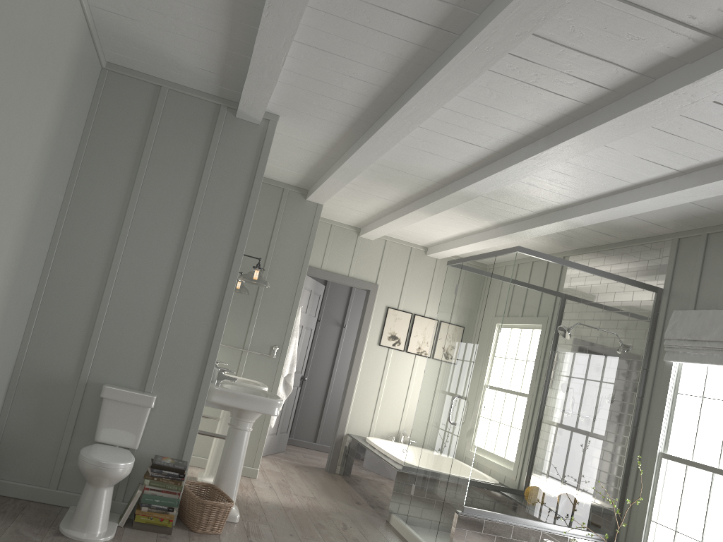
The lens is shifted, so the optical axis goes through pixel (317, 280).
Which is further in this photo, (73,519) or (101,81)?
(101,81)

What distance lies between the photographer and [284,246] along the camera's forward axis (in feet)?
19.7

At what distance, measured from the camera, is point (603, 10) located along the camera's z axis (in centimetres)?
234

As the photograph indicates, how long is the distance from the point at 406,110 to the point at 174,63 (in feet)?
4.81

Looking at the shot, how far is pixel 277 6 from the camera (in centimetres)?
268

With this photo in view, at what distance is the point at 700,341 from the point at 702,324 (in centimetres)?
12

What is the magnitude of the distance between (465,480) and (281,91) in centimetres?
290

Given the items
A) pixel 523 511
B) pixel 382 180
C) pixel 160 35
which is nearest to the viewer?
pixel 160 35

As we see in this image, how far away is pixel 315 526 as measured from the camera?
472 centimetres

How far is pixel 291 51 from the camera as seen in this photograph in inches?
129

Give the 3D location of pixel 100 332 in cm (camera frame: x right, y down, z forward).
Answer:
(-137, 33, 394)

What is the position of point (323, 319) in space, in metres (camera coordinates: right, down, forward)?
(0.07, 0.52, 8.44)

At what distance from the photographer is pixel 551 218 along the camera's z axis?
4.89 m

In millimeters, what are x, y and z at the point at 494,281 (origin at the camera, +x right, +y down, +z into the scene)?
(1331, 9, 4698)

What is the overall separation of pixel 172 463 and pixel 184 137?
2.09 meters

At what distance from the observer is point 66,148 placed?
3.68m

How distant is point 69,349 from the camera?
390cm

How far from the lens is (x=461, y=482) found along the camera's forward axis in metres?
4.41

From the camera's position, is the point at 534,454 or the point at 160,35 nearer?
the point at 160,35

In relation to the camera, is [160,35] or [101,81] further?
[101,81]

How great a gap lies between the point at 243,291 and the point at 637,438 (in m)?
3.32

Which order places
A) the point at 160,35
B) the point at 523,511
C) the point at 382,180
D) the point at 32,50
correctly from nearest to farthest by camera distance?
the point at 32,50
the point at 160,35
the point at 523,511
the point at 382,180

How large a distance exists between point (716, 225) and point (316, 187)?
10.2ft
